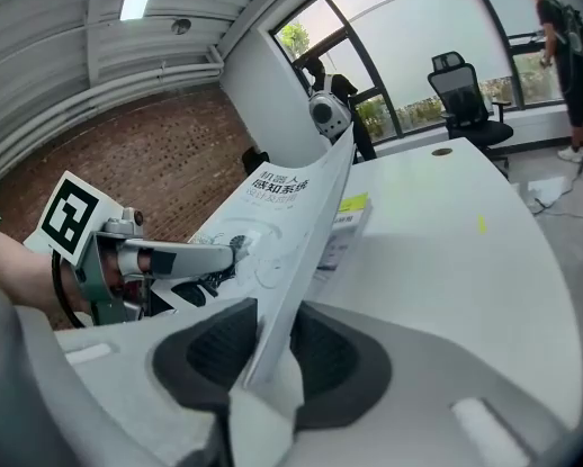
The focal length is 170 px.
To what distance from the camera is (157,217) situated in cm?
155.0

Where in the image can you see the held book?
(290, 227)

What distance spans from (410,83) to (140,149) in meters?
3.183

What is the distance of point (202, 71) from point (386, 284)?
9.529 feet

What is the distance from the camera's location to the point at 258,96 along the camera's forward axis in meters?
2.012

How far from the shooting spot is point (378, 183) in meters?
0.371

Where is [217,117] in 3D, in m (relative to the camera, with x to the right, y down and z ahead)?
(-1.084, -1.728, 2.045)

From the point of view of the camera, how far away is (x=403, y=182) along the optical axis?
32.2 centimetres

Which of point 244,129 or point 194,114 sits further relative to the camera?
point 244,129

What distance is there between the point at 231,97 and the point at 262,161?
1.452m

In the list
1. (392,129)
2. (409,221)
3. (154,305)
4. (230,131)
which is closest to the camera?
(154,305)

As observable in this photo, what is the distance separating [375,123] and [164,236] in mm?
2920

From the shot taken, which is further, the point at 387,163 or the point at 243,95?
the point at 243,95

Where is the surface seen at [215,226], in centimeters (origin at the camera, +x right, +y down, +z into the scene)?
(-9.5, -0.7, 19.9)

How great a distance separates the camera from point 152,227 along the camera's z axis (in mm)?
1516

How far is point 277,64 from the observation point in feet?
5.289

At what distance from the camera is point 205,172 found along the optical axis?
1.968 m

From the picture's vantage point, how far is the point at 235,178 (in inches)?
90.78
